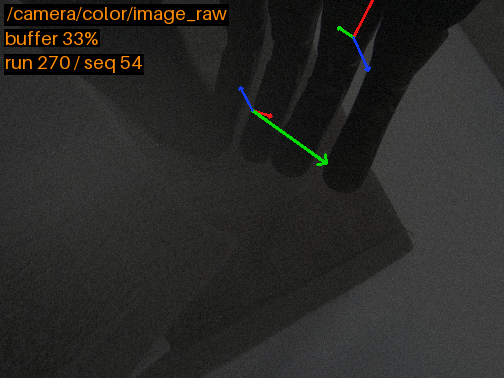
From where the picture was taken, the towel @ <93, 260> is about 156 mm away.
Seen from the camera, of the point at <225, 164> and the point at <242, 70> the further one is the point at <225, 164>.
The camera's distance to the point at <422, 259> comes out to 266 mm.
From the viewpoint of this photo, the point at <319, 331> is 198 mm away.
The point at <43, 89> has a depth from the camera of 177 mm.
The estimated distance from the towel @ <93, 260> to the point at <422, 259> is 254 mm.
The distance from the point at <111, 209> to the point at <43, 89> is 82 mm.
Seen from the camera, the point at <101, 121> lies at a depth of 185 mm.
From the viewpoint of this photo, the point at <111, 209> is 169 mm away.
